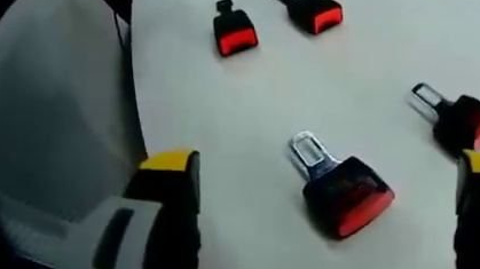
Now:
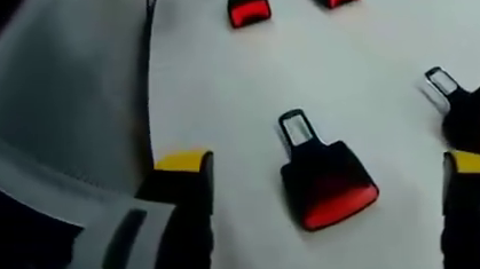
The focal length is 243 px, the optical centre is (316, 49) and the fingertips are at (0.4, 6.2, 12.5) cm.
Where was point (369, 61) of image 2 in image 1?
[358, 82]
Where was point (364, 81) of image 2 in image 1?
[357, 101]
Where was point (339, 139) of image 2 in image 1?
[351, 155]
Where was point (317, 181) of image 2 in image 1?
[340, 194]
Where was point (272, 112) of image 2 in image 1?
[277, 138]
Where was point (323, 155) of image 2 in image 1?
[339, 171]
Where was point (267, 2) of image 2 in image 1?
[254, 30]
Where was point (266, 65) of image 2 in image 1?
[261, 93]
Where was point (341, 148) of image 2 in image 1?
[355, 162]
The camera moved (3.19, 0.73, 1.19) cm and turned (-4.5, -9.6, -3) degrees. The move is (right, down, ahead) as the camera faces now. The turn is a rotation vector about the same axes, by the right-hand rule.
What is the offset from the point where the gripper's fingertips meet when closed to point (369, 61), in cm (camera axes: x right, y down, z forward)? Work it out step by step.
Match in image 1: (358, 82)
Lens distortion: small
Without the rotation = (358, 82) rotated by (4.5, 9.6, 3) degrees = (400, 67)
Disparity in x = 400 - 369 = 31 px
Pixels from centre = 400 - 316 = 84 px
Depth = (focal length × move right - pixels from centre × move ahead) / disparity = (243 × 3.19 - 84 × 1.19) / 31 = (775.17 - 99.96) / 31 = 675.21 / 31 = 21.8 cm
Right of the camera = (x - centre x) × depth / focal length = (369 - 316) × 21.8 / 243 = 4.8 cm
Down from the camera = (y - centre y) × depth / focal length = (61 - 49) × 21.8 / 243 = 1.1 cm
From the fingertips = (right, down, depth) - fingertips = (4.8, 1.1, 21.8) - (0.4, 6.2, 12.5) = (4.4, -5.1, 9.3) cm
Between the fingers? no
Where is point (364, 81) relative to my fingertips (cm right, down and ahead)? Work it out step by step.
Match in image 1: (357, 101)
Lens distortion: small
Without the rotation = (357, 101) rotated by (4.5, 9.6, 3) degrees = (397, 86)
Disparity in x = 397 - 364 = 33 px
Pixels from centre = 397 - 316 = 81 px
Depth = (focal length × move right - pixels from centre × move ahead) / disparity = (243 × 3.19 - 81 × 1.19) / 33 = (775.17 - 96.39) / 33 = 678.78 / 33 = 20.6 cm
Right of the camera ≈ 4.2 cm
Down from the camera ≈ 2.8 cm
From the fingertips = (right, down, depth) - fingertips = (4.2, 2.8, 20.6) - (0.4, 6.2, 12.5) = (3.8, -3.4, 8.1) cm
Between the fingers? no
